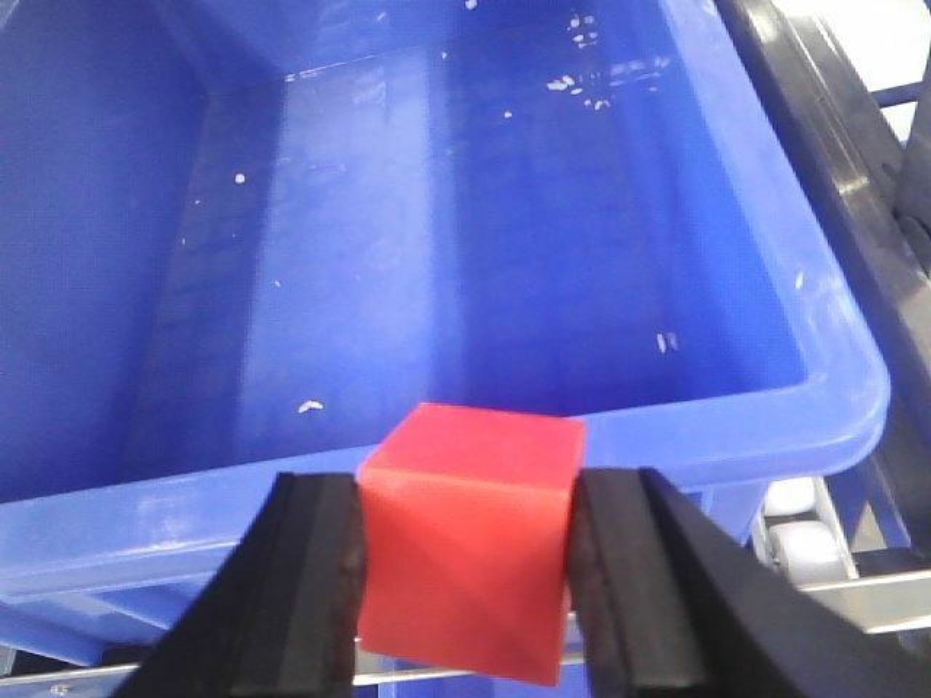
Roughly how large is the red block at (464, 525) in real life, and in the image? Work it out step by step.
Real span: about 4.4 cm
Endpoints: (450, 667), (477, 409)
Span in pixels = sqrt((477 - 450)^2 + (667 - 409)^2) = 259 px
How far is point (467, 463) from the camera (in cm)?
11.0
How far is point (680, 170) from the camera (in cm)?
29.6
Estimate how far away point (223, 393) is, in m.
0.418
